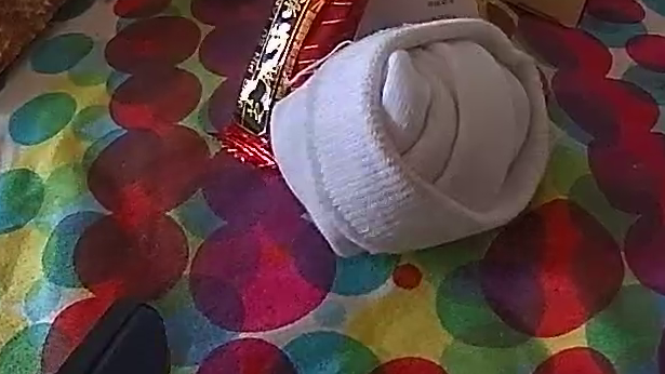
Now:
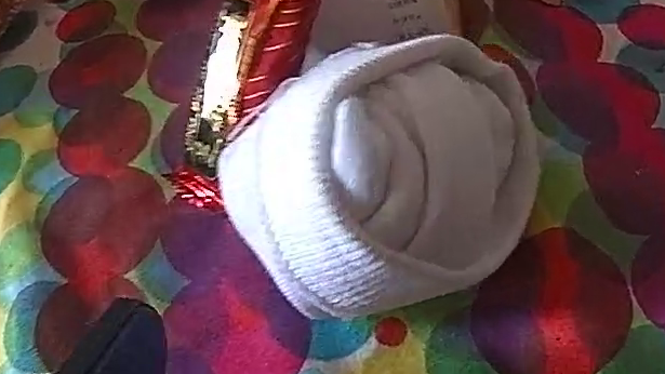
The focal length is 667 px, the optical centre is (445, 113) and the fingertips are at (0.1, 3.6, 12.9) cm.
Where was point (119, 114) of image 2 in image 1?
[171, 81]
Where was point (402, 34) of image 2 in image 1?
[444, 18]
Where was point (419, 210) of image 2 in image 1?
[448, 152]
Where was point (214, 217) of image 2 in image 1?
[255, 171]
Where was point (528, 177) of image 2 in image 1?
[539, 153]
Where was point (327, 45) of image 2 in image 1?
[375, 25]
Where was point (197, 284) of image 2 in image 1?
[233, 225]
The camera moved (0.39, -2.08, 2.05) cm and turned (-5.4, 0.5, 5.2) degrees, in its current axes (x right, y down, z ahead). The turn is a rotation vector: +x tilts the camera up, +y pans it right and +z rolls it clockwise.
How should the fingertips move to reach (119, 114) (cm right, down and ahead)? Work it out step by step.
Same point in image 1: (171, 81)
Lens distortion: significant, but it mostly cancels in the depth
With the camera's turn undone = (171, 81) rotated by (5.4, -0.5, -5.2) degrees = (157, 43)
Shift in y = 43 - 114 = -71 px
Pixels from centre = 43 - 113 = -70 px
Depth = (focal length * move down - pixels from centre * move ahead) / shift = (667 * (-2.08) - (-70) * 2.05) / (-71) = (-1387.36 - (-143.5)) / (-71) = -1243.86 / (-71) = 17.5 cm
Right of the camera ≈ -9.3 cm
Down from the camera ≈ 0.0 cm
Offset = (right, down, depth) - fingertips = (-9.3, 0.0, 17.5) - (0.1, 3.6, 12.9) = (-9.4, -3.6, 4.6) cm
Between the fingers? no
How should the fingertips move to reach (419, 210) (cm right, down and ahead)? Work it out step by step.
Same point in image 1: (448, 152)
Lens distortion: small
With the camera's turn undone = (448, 152) rotated by (5.4, -0.5, -5.2) degrees = (443, 89)
Shift in y = 89 - 210 = -121 px
Pixels from centre = 89 - 113 = -24 px
Depth = (focal length * move down - pixels from centre * move ahead) / shift = (667 * (-2.08) - (-24) * 2.05) / (-121) = (-1387.36 - (-49.2)) / (-121) = -1338.16 / (-121) = 11.1 cm
Right of the camera = (x - centre x) * depth / focal length = (419 - 445) * 11.1 / 667 = -0.4 cm
Down from the camera = (y - centre y) * depth / focal length = (210 - 113) * 11.1 / 667 = 1.6 cm
Offset = (right, down, depth) - fingertips = (-0.4, 1.6, 11.1) - (0.1, 3.6, 12.9) = (-0.5, -2.0, -1.8) cm
Between the fingers? no
